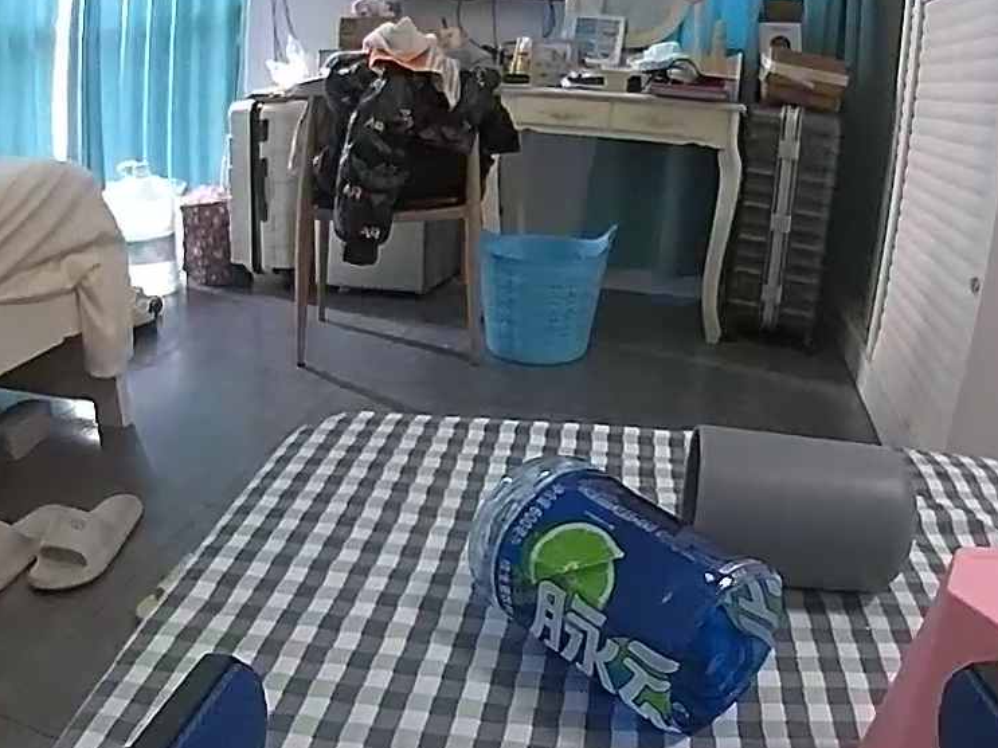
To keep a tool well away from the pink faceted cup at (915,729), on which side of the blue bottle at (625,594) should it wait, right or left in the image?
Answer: left
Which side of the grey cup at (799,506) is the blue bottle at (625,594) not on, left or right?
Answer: right
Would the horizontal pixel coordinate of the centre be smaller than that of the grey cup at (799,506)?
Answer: yes
